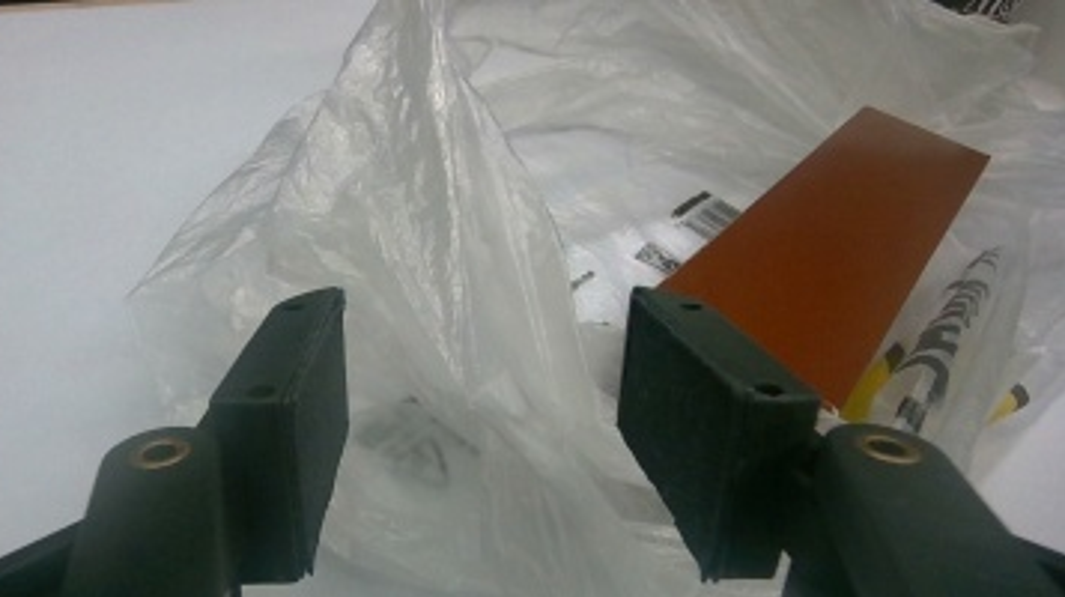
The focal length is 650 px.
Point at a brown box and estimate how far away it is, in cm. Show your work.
Position in the image: (842, 255)
Edge pixels: (773, 186), (915, 285)
Size in pixels = sqrt((915 - 773)^2 + (285 - 186)^2) = 173 px
Physical size ≈ 4.9 cm
Depth = focal length * physical size / size in pixels = 650 * 4.9 / 173 = 18.4 cm
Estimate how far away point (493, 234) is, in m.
0.140
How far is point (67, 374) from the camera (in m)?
0.183
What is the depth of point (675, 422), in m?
0.091
